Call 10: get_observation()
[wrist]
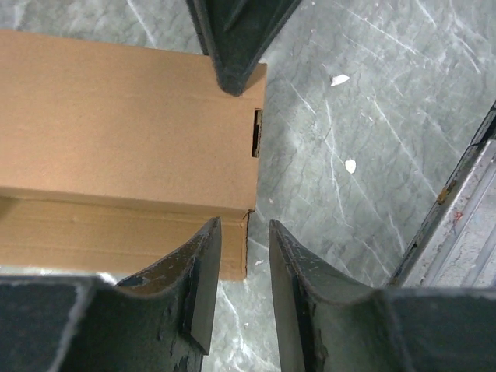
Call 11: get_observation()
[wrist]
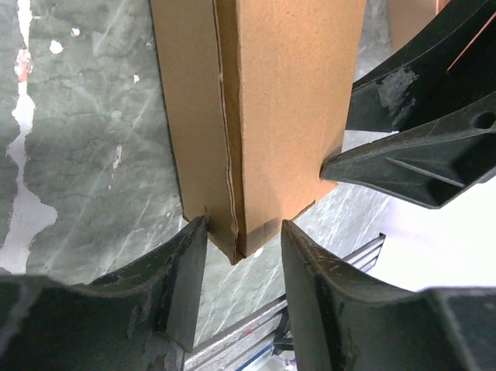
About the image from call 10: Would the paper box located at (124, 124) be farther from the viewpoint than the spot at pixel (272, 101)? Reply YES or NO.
NO.
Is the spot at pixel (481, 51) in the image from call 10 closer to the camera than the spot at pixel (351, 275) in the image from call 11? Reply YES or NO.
NO.
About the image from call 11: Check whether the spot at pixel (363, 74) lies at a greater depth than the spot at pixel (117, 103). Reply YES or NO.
YES.
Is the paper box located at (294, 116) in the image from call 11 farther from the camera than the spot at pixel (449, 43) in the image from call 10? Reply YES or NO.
NO.
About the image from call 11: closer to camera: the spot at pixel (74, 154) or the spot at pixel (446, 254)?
spot at pixel (74, 154)
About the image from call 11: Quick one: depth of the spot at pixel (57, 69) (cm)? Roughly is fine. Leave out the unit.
11
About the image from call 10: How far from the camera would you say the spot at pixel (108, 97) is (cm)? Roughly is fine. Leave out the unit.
17
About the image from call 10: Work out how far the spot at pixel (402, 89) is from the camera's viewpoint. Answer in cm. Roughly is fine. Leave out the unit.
25
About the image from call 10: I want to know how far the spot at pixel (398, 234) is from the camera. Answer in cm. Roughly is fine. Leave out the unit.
23
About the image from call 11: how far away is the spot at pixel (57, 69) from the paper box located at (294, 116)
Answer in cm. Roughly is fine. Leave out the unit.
9
